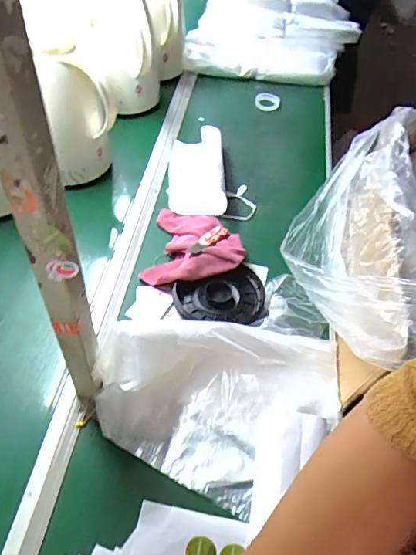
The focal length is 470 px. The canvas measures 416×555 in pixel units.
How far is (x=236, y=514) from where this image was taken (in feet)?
1.773

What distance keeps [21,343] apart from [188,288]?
0.269m

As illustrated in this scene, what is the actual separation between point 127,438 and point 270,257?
399mm

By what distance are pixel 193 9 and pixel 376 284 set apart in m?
2.152

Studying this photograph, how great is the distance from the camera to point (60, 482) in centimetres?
54.8

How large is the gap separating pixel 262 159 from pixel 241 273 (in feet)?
1.087

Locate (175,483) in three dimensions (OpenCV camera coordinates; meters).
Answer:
(-0.040, 0.253, 0.560)

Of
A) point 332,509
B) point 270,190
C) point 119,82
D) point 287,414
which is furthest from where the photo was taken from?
point 119,82

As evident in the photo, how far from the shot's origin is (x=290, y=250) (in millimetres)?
749

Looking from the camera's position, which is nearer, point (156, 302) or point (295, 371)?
point (295, 371)

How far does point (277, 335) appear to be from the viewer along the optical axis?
26.72 inches

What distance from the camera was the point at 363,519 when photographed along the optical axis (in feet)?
0.956

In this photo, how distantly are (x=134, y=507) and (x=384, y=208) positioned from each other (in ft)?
1.699

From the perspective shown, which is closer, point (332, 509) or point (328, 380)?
point (332, 509)

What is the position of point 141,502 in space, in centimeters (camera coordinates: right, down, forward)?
(-7.9, 26.9, 54.1)

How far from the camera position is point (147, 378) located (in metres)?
0.583

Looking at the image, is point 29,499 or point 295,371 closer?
point 29,499

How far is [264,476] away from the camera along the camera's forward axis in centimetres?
57.2

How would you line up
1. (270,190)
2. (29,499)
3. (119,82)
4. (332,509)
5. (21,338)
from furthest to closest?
(119,82), (270,190), (21,338), (29,499), (332,509)

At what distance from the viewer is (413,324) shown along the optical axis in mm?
521

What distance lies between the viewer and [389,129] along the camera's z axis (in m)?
0.860

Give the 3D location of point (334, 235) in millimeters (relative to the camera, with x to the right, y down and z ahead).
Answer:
(217, -71, 814)

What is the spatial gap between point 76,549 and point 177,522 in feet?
0.383
